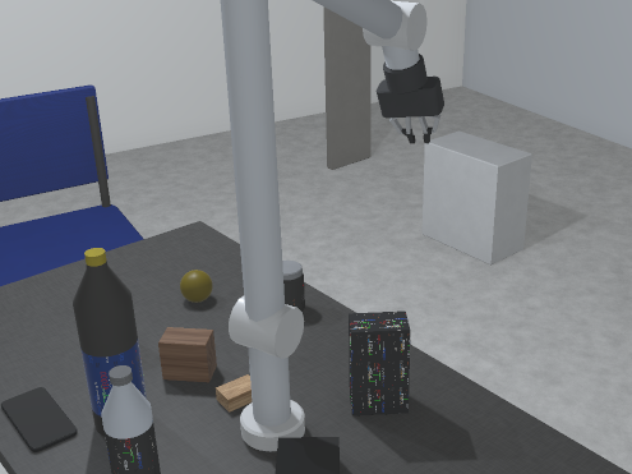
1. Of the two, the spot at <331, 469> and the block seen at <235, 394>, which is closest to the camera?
the spot at <331, 469>
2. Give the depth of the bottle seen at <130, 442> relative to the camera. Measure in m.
1.13 m
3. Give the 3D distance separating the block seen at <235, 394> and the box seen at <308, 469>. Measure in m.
0.24 m
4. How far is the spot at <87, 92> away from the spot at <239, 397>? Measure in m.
1.44 m
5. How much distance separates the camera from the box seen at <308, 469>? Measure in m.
1.19 m
